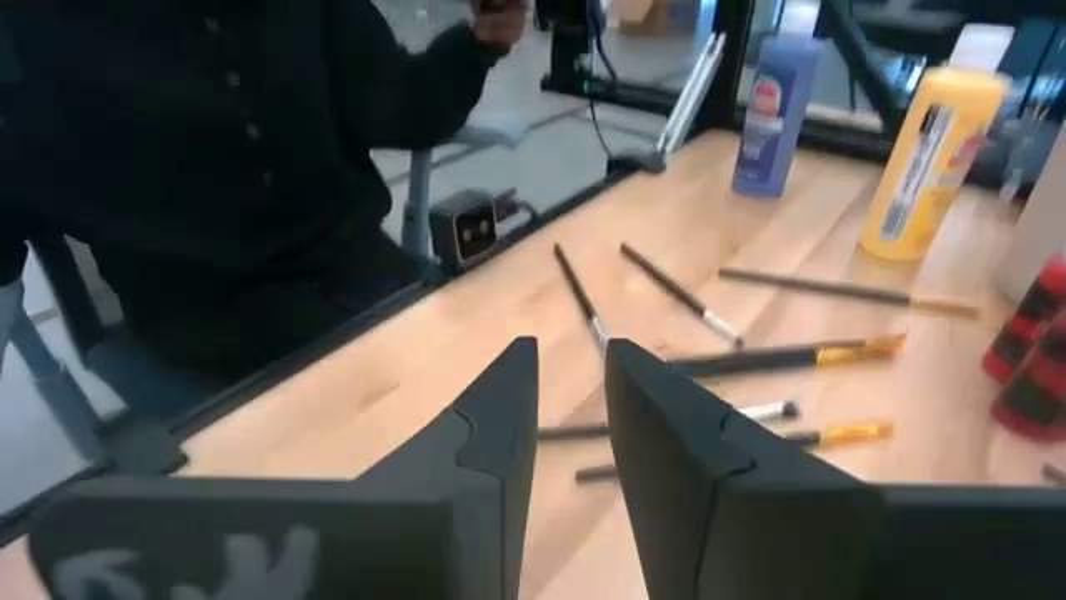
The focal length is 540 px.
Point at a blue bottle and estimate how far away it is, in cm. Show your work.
Pixel: (783, 84)
Edge pixels: (756, 195), (794, 35)
Apparent size = √((794 - 756)² + (195 - 35)²) = 164 px
Actual size ≈ 13.9 cm
Distance = focal length · actual size / apparent size = 540 · 13.9 / 164 = 45.8 cm
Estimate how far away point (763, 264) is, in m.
0.426
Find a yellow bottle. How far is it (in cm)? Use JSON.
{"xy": [960, 94], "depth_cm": 34.9}
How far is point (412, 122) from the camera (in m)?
0.704
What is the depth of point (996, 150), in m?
0.555
